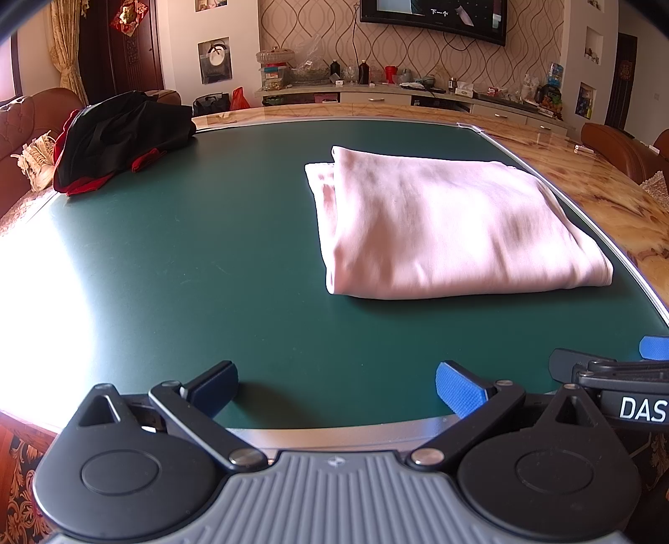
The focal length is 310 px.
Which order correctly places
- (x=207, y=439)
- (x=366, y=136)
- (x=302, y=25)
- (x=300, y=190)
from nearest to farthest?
(x=207, y=439) < (x=300, y=190) < (x=366, y=136) < (x=302, y=25)

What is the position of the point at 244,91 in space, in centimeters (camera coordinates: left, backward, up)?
(68.8, -188.5, 143.9)

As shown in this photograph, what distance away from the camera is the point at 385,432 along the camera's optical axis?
13.4 cm

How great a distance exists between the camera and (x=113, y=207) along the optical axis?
311 millimetres

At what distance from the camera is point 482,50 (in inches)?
67.14

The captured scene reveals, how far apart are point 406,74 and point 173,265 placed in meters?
2.330

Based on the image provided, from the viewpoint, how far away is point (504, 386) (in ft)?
0.293

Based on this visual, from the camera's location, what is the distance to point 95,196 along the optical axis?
0.346 m

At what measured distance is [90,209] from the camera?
31.7 centimetres

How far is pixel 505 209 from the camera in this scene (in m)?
0.218

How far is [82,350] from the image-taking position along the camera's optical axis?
0.528ft

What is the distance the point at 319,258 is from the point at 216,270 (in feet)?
0.257

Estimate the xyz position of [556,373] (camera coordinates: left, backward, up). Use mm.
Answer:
(-126, -140, -49)

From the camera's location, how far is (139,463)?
5.0cm

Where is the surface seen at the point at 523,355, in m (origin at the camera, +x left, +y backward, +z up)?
(-0.114, -0.162, -0.042)

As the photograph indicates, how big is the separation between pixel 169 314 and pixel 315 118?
0.501 metres

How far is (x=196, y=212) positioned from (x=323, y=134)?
0.889 feet

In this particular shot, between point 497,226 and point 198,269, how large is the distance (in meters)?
0.231

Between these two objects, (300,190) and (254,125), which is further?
(254,125)

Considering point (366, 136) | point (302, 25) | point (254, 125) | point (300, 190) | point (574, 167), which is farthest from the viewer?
point (302, 25)

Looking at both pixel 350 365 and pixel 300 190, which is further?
pixel 300 190

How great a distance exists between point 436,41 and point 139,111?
232.3cm
